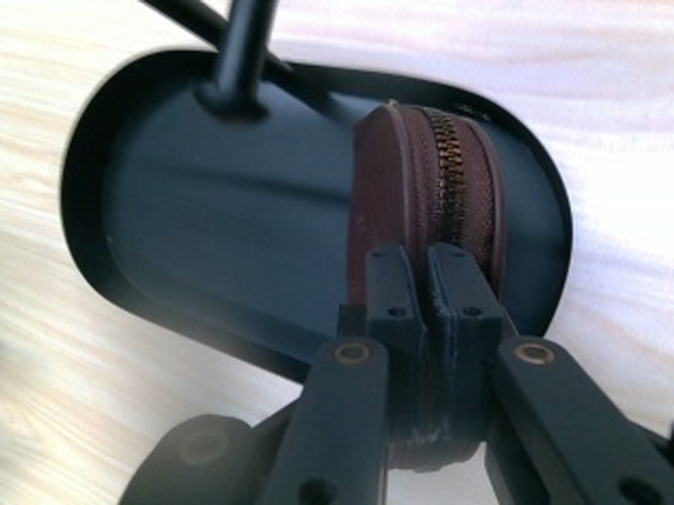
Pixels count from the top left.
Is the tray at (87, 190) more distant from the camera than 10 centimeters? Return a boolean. True
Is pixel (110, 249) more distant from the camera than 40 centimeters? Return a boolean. False
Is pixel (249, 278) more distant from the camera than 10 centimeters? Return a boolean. True
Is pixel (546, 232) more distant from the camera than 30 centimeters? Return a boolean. False
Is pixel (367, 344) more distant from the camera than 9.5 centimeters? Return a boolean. False
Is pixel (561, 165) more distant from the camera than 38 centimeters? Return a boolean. False
